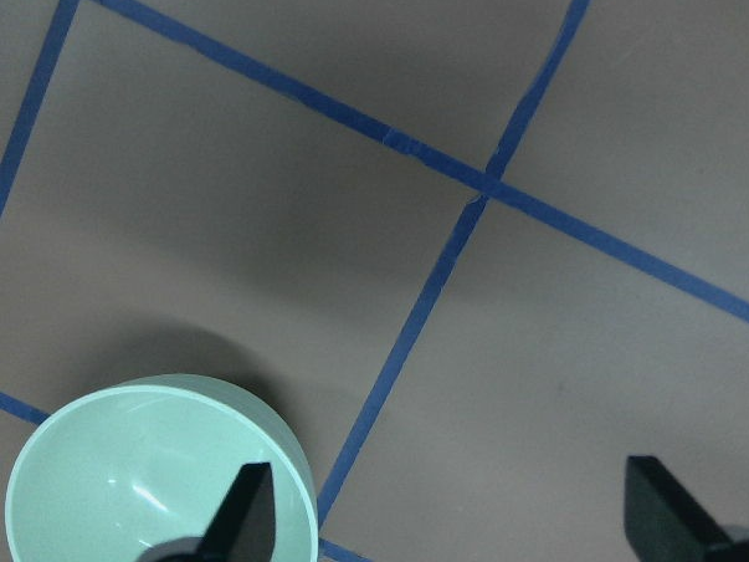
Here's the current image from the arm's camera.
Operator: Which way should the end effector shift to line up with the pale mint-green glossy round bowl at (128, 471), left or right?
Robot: Left.
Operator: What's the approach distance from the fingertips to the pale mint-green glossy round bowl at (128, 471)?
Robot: ~15.4 cm.
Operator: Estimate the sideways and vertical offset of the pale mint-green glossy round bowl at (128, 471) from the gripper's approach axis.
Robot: Left 16.7 cm, down 7.6 cm.
